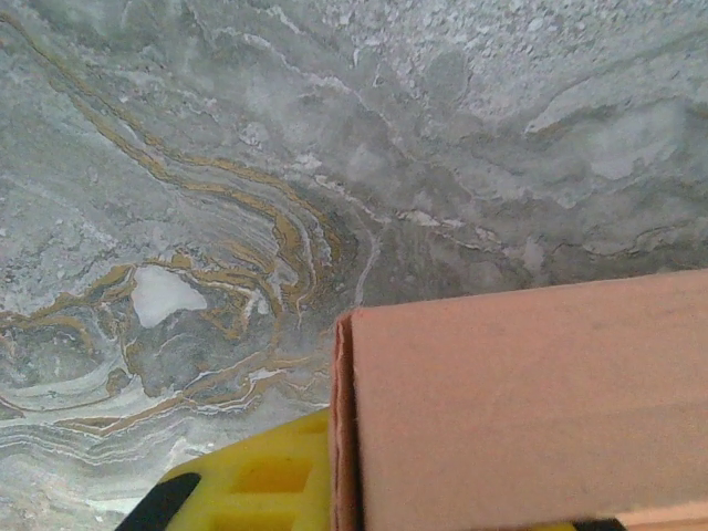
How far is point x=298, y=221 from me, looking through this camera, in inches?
Approx. 4.6 in.
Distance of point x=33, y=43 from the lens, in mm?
Approx. 107 mm.
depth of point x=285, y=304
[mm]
Approx. 124 mm.
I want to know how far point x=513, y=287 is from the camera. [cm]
Approx. 12.1 cm.
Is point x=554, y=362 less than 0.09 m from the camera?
Yes.
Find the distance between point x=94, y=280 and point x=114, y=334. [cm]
Approx. 1.7 cm.
